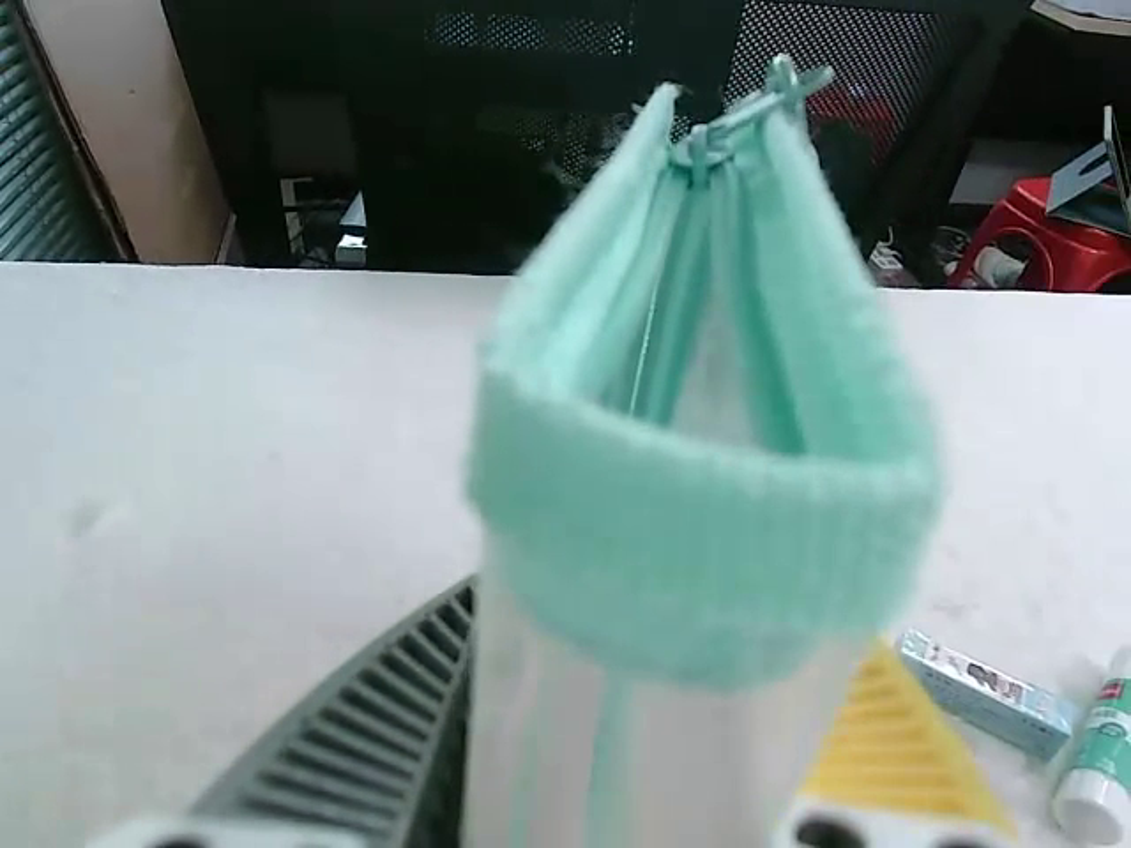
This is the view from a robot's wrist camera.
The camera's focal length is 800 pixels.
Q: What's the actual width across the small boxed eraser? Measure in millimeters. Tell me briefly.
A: Somewhere near 20 mm.
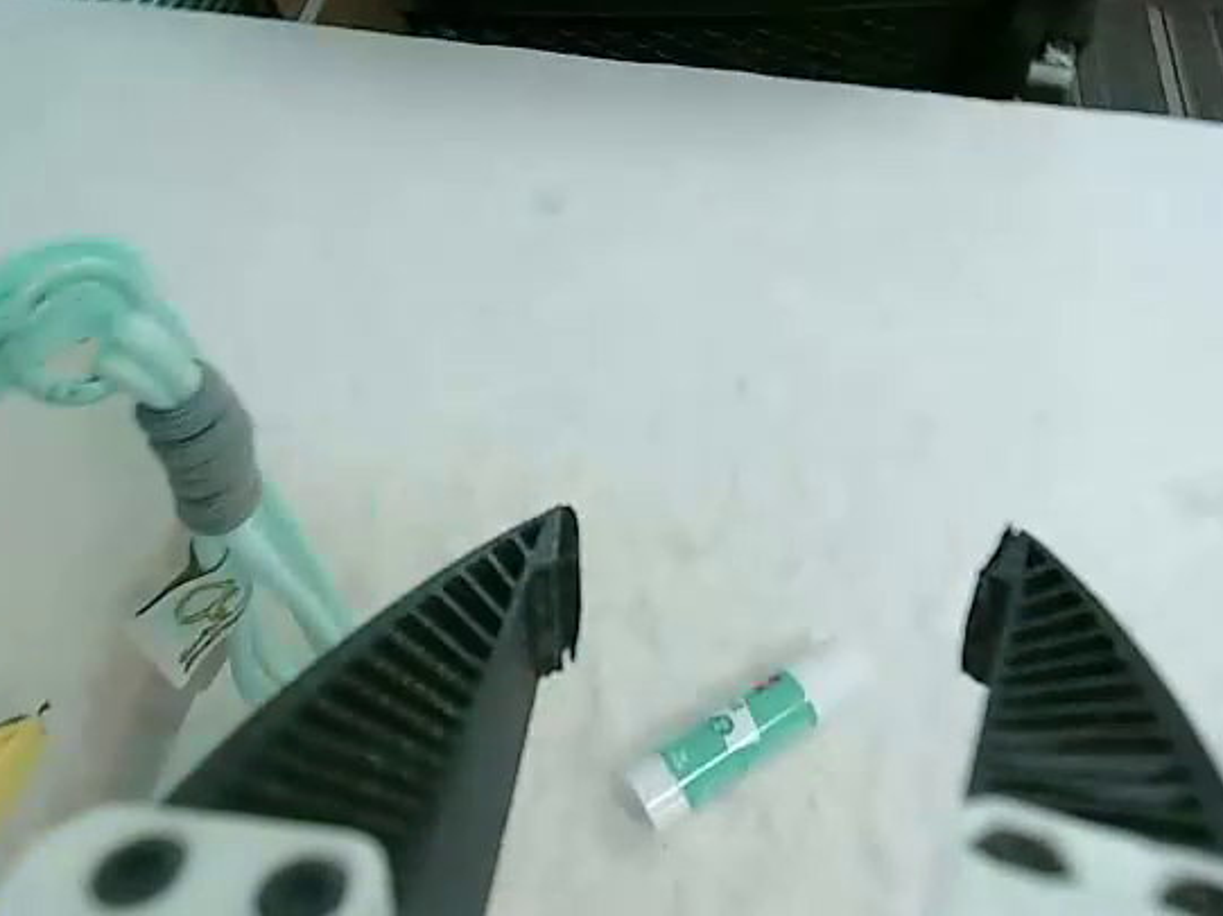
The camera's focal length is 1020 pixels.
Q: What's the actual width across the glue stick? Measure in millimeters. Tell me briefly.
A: Somewhere near 20 mm.
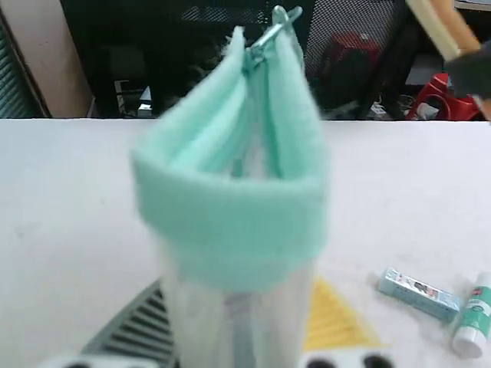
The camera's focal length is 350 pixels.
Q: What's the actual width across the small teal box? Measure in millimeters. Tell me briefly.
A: Somewhere near 21 mm.
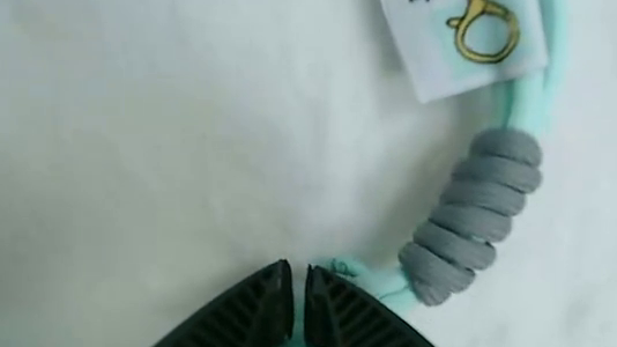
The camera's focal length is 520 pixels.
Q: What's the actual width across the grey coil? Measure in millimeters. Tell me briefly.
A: Somewhere near 17 mm.
